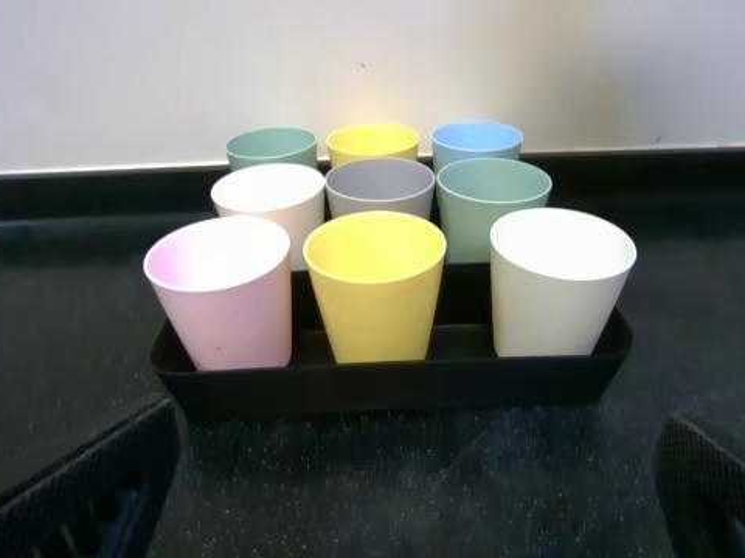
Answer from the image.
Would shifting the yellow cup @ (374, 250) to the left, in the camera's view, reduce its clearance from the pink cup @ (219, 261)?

Yes

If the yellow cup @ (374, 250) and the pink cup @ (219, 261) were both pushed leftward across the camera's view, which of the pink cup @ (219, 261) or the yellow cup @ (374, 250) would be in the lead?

The pink cup

